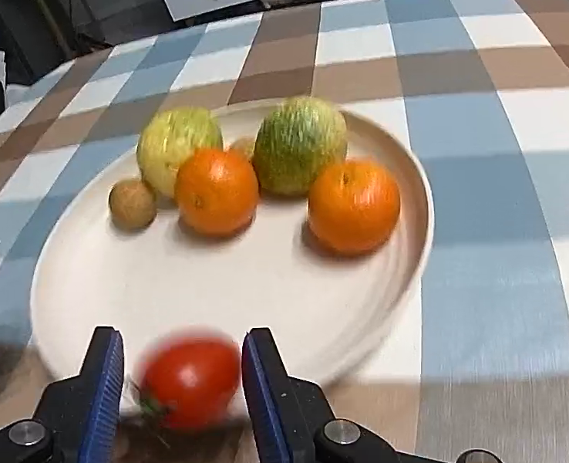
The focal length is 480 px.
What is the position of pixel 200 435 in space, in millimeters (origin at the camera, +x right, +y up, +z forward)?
(-30, -79, 169)

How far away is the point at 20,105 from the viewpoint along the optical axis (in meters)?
0.497

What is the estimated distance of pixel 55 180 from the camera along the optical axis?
33.6cm

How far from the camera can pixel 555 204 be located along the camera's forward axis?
0.675ft

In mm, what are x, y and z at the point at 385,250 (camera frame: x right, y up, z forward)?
(45, -8, 207)

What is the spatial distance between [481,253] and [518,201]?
40 millimetres

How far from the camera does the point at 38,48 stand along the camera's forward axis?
1.860 m

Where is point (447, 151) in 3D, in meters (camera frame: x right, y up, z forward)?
(0.092, 0.043, 0.251)

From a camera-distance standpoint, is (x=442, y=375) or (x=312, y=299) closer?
(x=442, y=375)

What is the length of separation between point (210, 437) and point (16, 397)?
0.351 feet

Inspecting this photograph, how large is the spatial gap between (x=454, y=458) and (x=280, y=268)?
115mm

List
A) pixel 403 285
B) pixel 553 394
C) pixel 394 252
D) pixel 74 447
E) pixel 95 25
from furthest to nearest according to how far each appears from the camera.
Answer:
pixel 95 25
pixel 394 252
pixel 403 285
pixel 553 394
pixel 74 447

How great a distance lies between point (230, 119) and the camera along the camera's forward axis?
10.99 inches

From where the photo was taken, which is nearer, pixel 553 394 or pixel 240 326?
pixel 553 394

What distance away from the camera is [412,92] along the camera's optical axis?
299mm

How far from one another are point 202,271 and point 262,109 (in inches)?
4.19

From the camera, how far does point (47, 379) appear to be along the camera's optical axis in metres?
0.202

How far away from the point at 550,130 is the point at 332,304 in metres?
0.170

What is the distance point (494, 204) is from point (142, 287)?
180mm

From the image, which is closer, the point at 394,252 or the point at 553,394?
the point at 553,394

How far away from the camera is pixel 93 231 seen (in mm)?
257

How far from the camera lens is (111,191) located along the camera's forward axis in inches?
9.96

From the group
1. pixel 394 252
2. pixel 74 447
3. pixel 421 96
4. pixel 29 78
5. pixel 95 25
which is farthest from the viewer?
pixel 95 25
